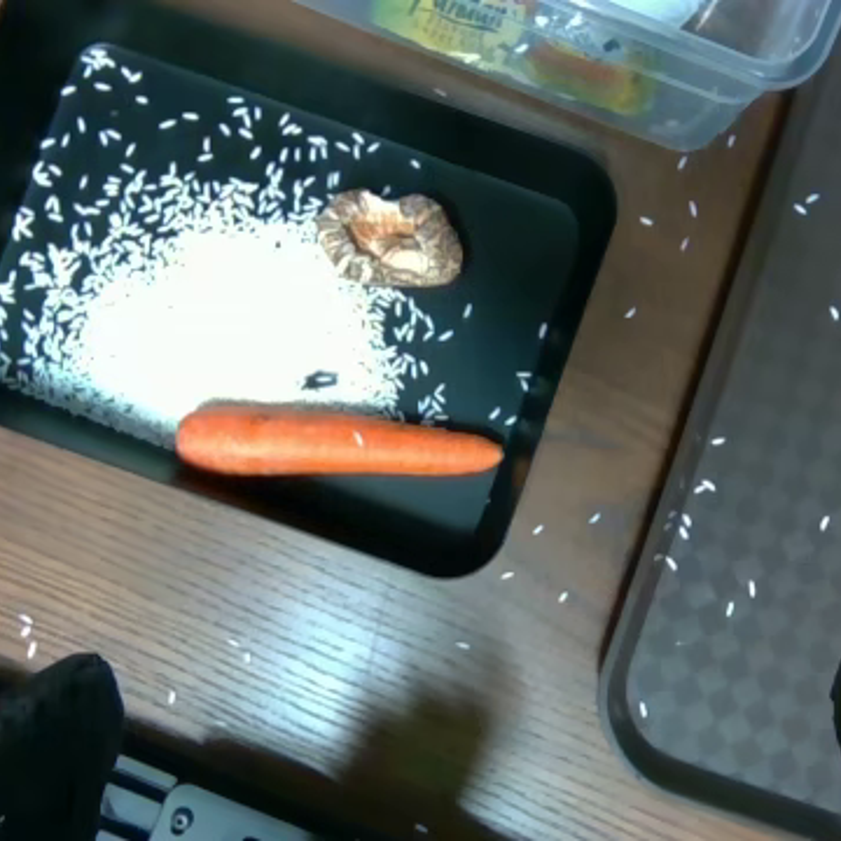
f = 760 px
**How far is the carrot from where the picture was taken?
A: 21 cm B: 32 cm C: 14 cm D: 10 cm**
B

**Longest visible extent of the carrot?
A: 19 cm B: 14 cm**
B

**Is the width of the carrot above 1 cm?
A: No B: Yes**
B

